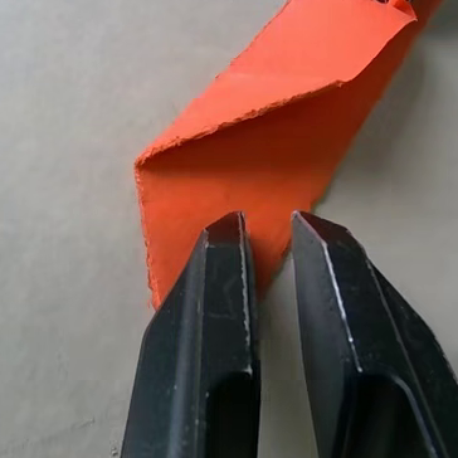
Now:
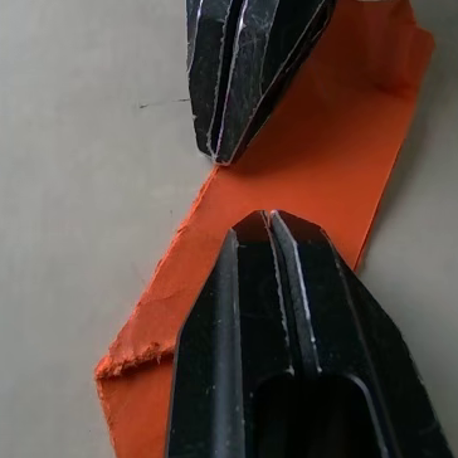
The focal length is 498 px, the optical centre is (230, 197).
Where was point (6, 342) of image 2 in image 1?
[56, 127]
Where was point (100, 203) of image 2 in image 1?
[149, 46]
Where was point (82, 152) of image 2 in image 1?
[141, 8]
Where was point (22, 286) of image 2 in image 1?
[75, 91]
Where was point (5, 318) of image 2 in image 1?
[58, 111]
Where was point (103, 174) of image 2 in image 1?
[156, 26]
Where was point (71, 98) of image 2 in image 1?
out of view
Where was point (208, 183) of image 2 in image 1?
[242, 48]
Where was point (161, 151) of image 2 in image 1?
[207, 20]
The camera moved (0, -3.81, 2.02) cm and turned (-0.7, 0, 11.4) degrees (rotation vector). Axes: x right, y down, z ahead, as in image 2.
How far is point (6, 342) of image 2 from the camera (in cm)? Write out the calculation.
Same point in image 1: (56, 127)
Lens distortion: small
Without the rotation = (56, 127) rotated by (0.7, 0, -11.4) degrees = (45, 157)
Parallax in y = 157 - 342 = -185 px
Pixels from centre = 157 - 197 = -40 px
Depth = (focal length * move down - pixels from centre * move ahead) / parallax = (498 * (-3.81) - (-40) * 2.02) / (-185) = (-1897.38 - (-80.8)) / (-185) = -1816.58 / (-185) = 9.8 cm
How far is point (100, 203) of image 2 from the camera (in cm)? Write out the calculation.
Same point in image 1: (149, 46)
Lens distortion: small
Without the rotation = (149, 46) rotated by (0.7, 0, -11.4) degrees = (120, 58)
Parallax in y = 58 - 203 = -145 px
Pixels from centre = 58 - 197 = -139 px
Depth = (focal length * move down - pixels from centre * move ahead) / parallax = (498 * (-3.81) - (-139) * 2.02) / (-145) = (-1897.38 - (-280.78)) / (-145) = -1616.6 / (-145) = 11.1 cm
